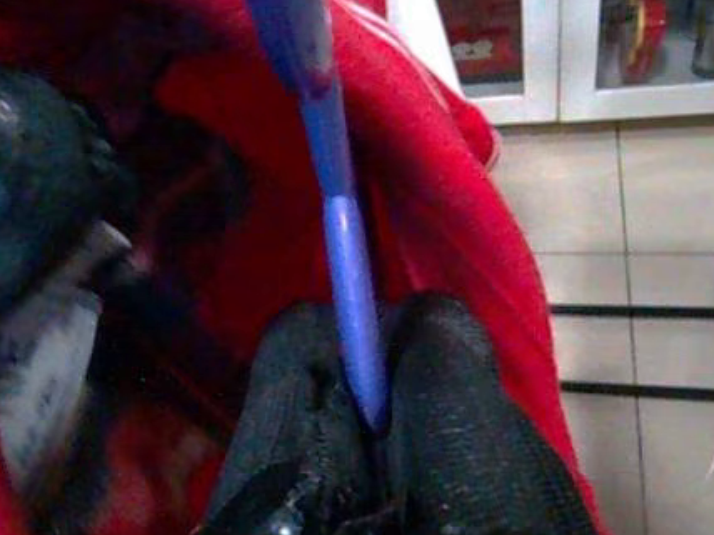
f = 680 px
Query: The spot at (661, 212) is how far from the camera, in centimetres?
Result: Depth: 105.2 cm.
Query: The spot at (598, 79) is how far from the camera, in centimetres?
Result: It's roughly 112.3 cm from the lens.
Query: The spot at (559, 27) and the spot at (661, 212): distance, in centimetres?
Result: Roughly 32.5 cm in a straight line.
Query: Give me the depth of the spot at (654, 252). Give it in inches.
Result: About 39.4 in.
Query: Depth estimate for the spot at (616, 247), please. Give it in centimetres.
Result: It's about 102.2 cm away.
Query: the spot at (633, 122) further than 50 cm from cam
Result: Yes.
